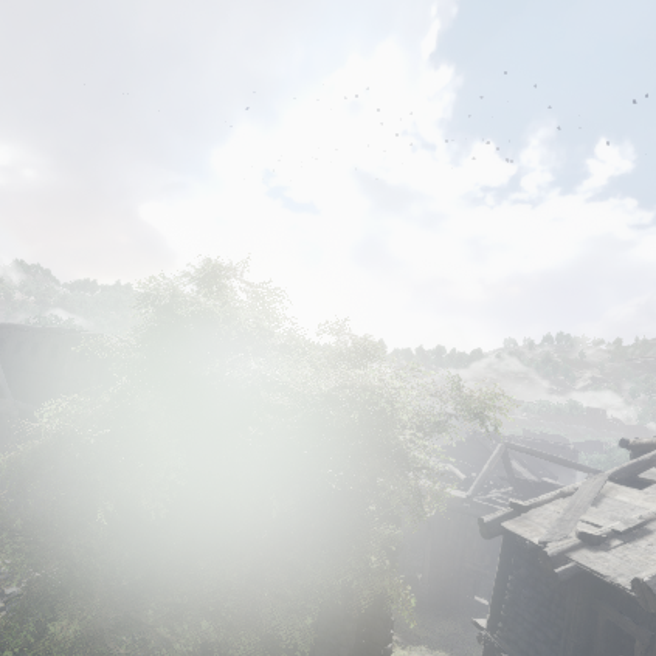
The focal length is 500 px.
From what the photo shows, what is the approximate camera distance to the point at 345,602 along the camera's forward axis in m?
15.4

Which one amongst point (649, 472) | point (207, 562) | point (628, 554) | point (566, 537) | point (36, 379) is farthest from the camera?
point (36, 379)

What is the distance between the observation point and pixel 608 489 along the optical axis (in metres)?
13.6

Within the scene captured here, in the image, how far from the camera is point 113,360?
34.5 m

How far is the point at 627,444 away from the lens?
17.3 metres

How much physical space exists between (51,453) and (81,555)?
195 centimetres

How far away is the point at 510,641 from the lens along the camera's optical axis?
1287cm

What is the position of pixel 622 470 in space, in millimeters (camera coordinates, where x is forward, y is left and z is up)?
(14436, -7668, -3815)

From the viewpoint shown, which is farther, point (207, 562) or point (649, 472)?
point (649, 472)

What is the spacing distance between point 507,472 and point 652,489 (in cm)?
2162

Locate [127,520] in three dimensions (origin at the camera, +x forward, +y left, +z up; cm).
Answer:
(1007, 429, -410)

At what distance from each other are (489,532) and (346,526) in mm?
4830

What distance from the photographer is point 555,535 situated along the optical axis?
39.2 ft

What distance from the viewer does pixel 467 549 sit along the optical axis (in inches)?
1069

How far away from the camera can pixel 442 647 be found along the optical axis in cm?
2225

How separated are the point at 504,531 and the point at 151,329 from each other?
34.1ft

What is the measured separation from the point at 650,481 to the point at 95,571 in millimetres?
13116

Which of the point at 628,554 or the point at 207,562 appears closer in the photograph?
the point at 207,562

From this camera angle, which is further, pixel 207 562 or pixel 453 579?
pixel 453 579

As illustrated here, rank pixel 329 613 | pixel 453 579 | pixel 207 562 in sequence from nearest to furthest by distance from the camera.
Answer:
pixel 207 562, pixel 329 613, pixel 453 579

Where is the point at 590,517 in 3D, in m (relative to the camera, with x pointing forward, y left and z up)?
(12.35, -5.87, -4.36)

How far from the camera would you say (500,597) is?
13524 millimetres

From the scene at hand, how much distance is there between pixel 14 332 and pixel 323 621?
94.5 feet
